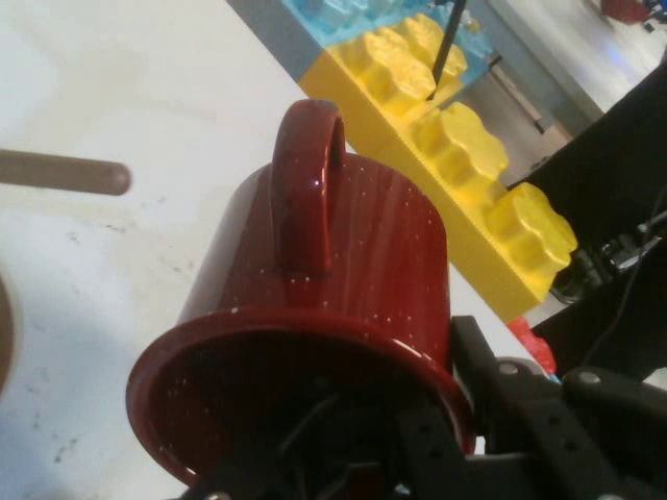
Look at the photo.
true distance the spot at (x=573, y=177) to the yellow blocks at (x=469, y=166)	19.2cm
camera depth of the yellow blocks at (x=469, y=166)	112.3cm
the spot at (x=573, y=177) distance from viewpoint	114.2cm
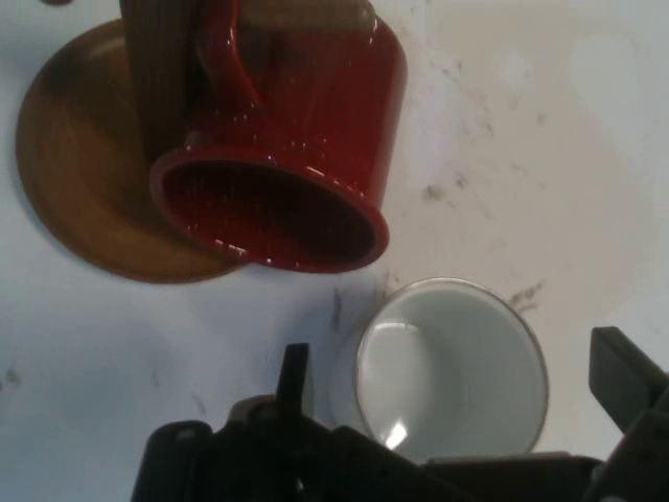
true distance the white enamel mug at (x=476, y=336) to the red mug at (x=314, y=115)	14.2cm
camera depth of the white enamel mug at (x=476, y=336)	30.9cm
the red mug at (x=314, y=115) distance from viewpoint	23.2cm
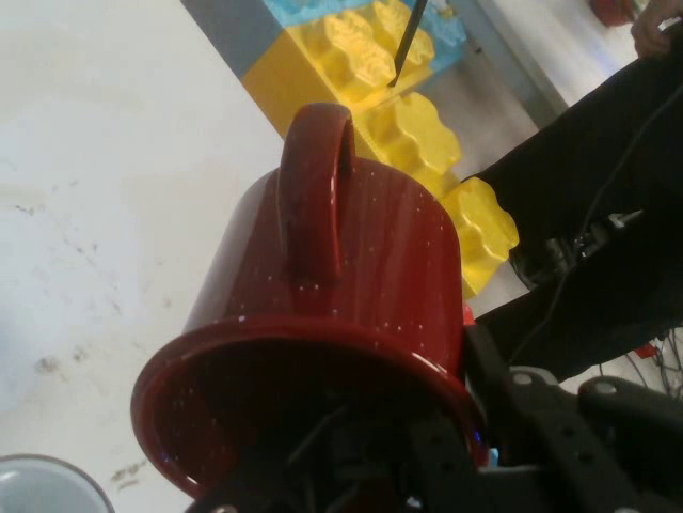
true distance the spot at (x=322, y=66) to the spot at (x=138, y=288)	58.3cm
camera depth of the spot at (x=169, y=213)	48.7cm
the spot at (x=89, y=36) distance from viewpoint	50.9cm
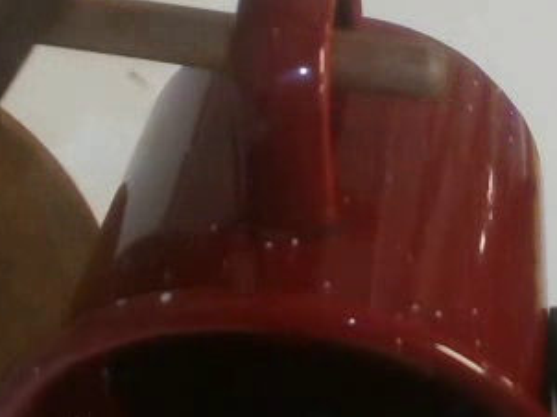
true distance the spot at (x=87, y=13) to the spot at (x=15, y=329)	12.7cm
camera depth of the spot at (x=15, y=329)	27.8cm
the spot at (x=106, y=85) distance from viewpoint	35.0cm
